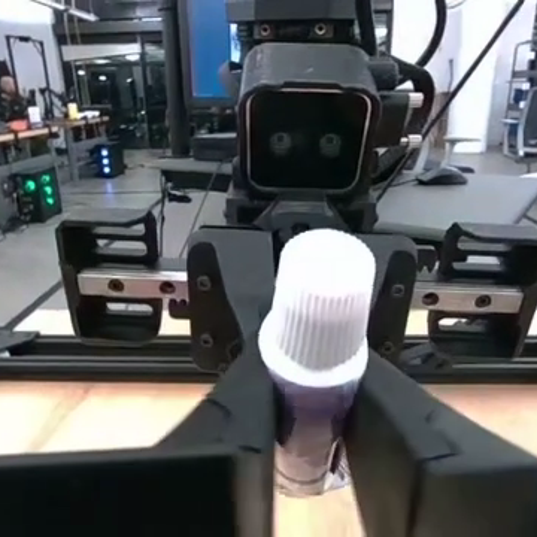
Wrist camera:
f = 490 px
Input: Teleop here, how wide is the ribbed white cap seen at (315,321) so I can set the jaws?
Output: about 1.6 cm
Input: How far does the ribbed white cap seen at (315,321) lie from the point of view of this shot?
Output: about 7.8 cm
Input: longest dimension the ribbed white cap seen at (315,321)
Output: about 2.4 cm
